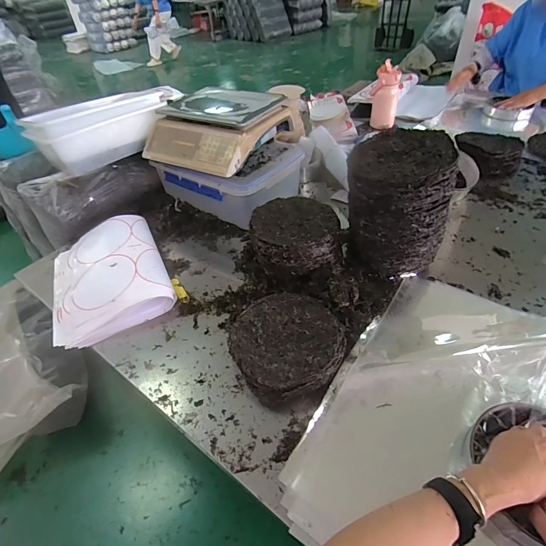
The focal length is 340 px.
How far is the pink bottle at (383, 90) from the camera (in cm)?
143.8
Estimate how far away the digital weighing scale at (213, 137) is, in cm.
99.5
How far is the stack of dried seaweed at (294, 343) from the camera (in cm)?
66.5
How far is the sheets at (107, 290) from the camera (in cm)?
84.9
